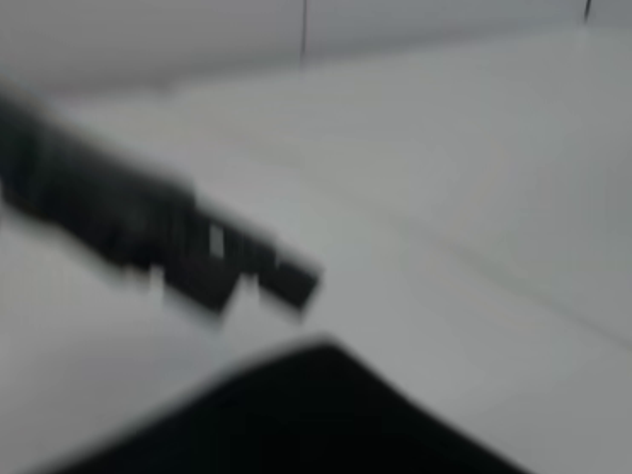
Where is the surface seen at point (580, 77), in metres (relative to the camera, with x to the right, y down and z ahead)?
(0.273, -0.165, 1.078)

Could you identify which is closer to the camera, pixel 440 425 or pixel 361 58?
pixel 440 425

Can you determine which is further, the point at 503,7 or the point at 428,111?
the point at 503,7

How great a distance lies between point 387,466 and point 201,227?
13.3cm

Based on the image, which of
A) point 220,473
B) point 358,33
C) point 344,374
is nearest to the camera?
point 220,473

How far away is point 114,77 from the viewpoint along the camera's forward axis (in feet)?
3.290

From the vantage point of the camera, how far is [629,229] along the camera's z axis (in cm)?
71.1

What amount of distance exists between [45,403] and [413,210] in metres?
0.330

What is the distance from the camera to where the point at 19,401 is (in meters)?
0.488

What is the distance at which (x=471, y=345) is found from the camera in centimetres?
55.7

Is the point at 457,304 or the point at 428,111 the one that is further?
the point at 428,111

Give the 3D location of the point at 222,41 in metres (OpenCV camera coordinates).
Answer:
(-0.095, -0.197, 1.046)

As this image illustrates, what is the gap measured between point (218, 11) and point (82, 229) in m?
0.670

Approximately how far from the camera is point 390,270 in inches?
25.30

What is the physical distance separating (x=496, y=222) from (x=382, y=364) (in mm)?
218

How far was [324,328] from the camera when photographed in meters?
0.567

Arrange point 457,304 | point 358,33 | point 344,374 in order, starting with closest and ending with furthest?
point 344,374 < point 457,304 < point 358,33

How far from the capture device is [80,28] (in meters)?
0.966

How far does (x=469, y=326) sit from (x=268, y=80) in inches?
21.07

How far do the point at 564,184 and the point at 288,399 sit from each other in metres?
0.386

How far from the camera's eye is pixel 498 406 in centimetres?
50.2

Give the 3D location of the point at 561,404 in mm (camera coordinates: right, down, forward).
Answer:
(120, 82, 506)

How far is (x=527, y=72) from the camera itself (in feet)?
3.599
